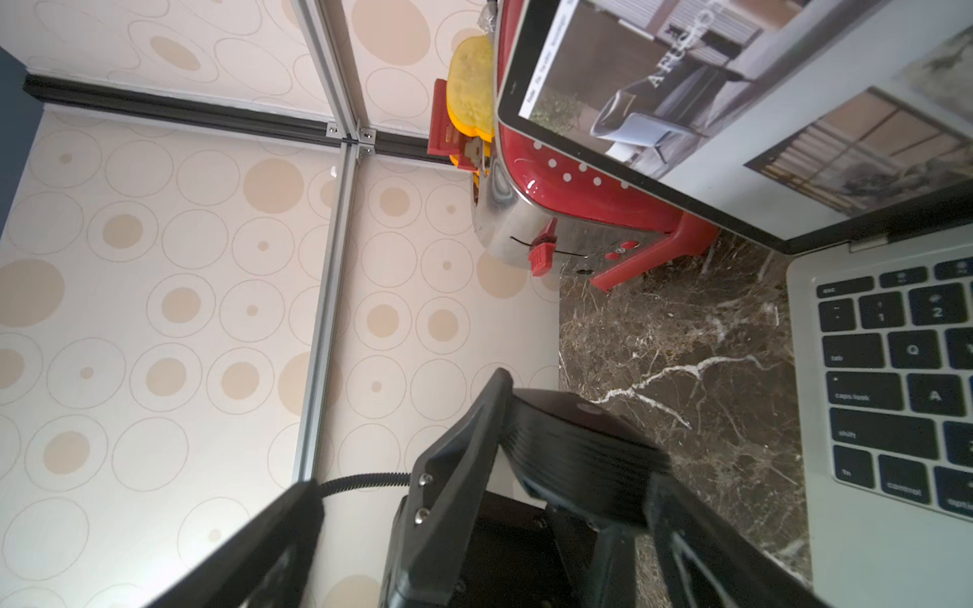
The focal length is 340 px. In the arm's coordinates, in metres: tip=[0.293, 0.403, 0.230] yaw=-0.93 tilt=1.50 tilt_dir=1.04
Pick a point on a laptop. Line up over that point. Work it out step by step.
Laptop: at (788, 117)
Where the gripper would land: (602, 502)
Gap right in the image ~ 0.067 m
Gap up in the image ~ 0.120 m
Image right, in the arm's axes = (cos(yaw), sin(yaw)) = (cos(-0.93), sin(-0.93)) = (0.598, -0.802)
Image up, in the arm's axes = (-sin(yaw), cos(yaw)) = (0.802, 0.598)
Move = gap right * image right + gap up * image up = 0.067 * (0.598, -0.802) + 0.120 * (0.802, 0.598) = (0.136, 0.018) m
Goal = tip + move = (0.293, 0.403) + (0.136, 0.018) = (0.429, 0.421) m
Length of the move = sqrt(0.136**2 + 0.018**2) = 0.137 m
Lined up to begin with (within 0.02 m)? 0.137 >= 0.02, so no
